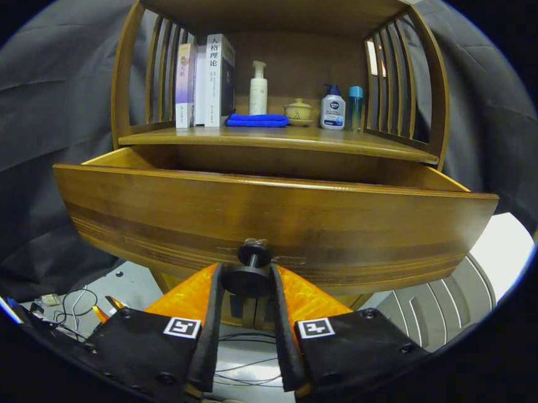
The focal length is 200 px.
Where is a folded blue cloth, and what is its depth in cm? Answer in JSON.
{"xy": [257, 120], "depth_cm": 42.6}
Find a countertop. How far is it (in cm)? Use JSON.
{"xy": [278, 136], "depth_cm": 27.4}
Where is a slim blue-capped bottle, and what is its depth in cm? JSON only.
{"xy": [356, 108], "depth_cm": 44.1}
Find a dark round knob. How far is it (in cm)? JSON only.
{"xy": [253, 273], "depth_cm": 11.8}
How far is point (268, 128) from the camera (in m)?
0.387
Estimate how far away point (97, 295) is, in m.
0.626
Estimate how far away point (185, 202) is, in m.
0.149
